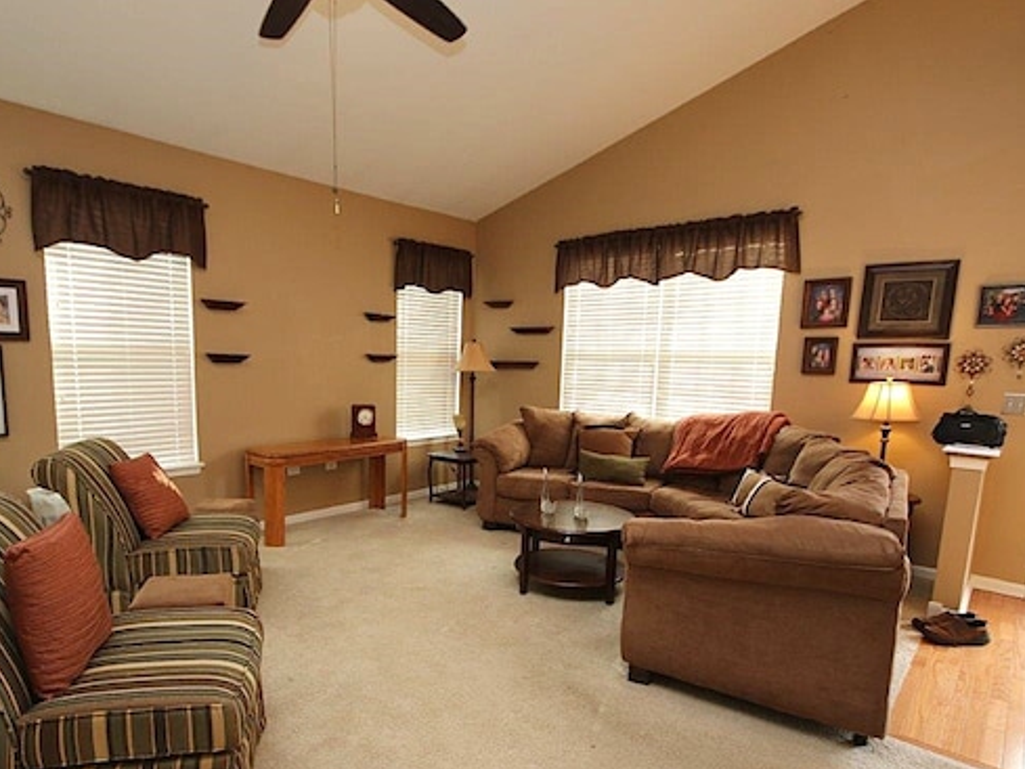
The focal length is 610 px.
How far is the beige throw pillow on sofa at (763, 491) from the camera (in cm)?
253.9
